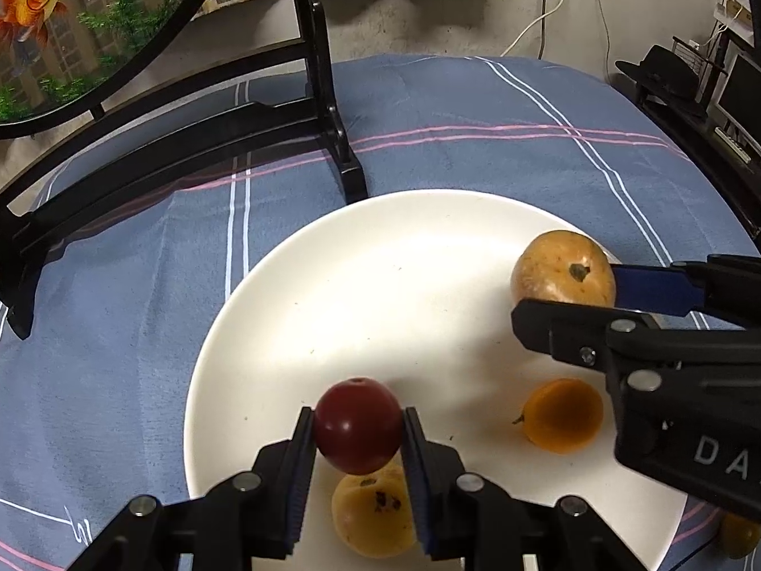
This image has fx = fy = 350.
What's the minimum gripper opening that fits around the small round fruit located at (358, 416)?
Answer: 2.8 cm
Depth check: which is nearer the camera, the small orange fruit located at (560, 419) or the white plate?
Answer: The small orange fruit
What's the camera depth reading for the small round fruit located at (358, 416)?
Answer: 10.5 cm
